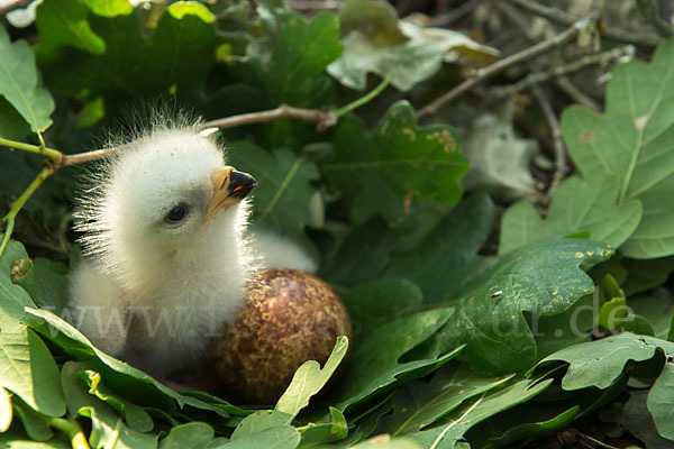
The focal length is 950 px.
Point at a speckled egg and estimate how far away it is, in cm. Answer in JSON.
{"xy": [278, 335], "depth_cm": 28.2}
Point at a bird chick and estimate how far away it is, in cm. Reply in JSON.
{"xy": [162, 249], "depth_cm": 28.8}
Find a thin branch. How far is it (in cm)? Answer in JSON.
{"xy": [503, 65], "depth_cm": 37.5}
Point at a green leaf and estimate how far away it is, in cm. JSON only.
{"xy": [121, 370], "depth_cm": 25.0}
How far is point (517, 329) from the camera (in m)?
0.267
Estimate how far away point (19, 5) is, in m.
0.306
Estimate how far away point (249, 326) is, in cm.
28.7
